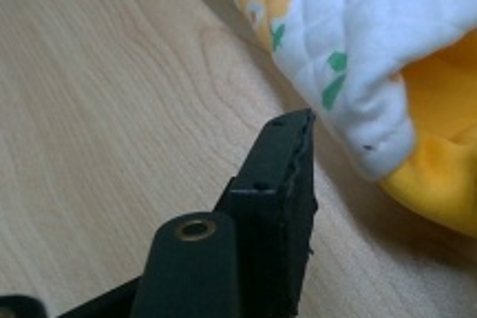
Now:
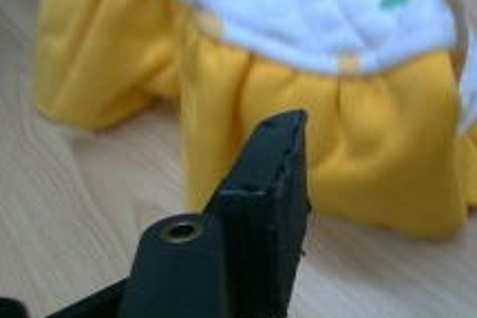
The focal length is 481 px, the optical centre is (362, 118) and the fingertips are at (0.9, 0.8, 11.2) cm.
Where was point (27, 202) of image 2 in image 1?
[66, 14]
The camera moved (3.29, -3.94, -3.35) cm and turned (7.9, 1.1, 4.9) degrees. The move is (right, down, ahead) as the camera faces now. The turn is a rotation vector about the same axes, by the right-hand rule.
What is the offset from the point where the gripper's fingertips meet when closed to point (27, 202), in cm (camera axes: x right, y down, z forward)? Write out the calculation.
Match in image 1: (66, 14)
Lens distortion: small
Without the rotation = (66, 14) rotated by (-7.9, -1.1, -4.9) degrees = (53, 107)
Disparity in y = 107 - 202 = -95 px
Pixels from centre = 107 - 118 = -11 px
Depth = (focal length · move down - pixels from centre · move ahead) / disparity = (481 · (-3.94) - (-11) · (-3.35)) / (-95) = (-1895.14 - 36.85) / (-95) = -1931.99 / (-95) = 20.3 cm
Right of the camera ≈ -14.3 cm
Down from the camera ≈ 3.6 cm
Offset = (right, down, depth) - fingertips = (-14.3, 3.6, 20.3) - (0.9, 0.8, 11.2) = (-15.2, 2.8, 9.1) cm
Between the fingers? no
